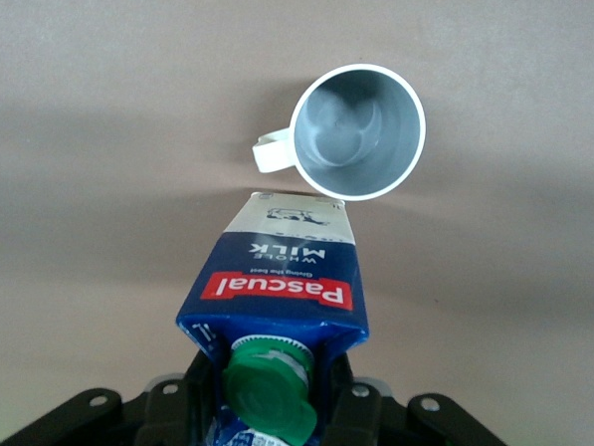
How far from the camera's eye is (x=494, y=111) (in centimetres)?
31.7

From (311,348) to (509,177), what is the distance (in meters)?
0.28

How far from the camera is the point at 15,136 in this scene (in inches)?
12.60

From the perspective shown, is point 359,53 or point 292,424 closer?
point 292,424

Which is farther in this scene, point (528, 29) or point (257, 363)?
point (528, 29)

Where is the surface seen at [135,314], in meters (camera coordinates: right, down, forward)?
(-0.157, 0.089, 0.374)

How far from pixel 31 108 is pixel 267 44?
0.20 metres

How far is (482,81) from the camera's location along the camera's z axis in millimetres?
309

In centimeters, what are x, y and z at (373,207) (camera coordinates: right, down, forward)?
(6.8, -1.4, 34.1)

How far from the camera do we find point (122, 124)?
0.32 meters

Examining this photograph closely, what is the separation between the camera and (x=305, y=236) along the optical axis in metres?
0.19

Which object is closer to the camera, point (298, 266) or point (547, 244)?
point (298, 266)

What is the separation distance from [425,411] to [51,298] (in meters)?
0.38

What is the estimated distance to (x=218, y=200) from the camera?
339 mm

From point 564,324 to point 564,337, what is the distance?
0.055 feet

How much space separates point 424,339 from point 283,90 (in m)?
0.27

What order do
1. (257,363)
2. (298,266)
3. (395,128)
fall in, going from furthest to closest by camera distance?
(395,128) → (298,266) → (257,363)

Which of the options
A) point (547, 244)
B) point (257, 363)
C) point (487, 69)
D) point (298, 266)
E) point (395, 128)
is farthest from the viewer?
point (547, 244)

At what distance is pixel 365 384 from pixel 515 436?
1.396ft

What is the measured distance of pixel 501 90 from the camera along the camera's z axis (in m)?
0.31

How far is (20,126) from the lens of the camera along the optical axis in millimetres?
318

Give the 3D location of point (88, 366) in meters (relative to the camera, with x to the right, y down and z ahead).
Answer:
(-0.214, 0.148, 0.392)

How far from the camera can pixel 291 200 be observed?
0.26m
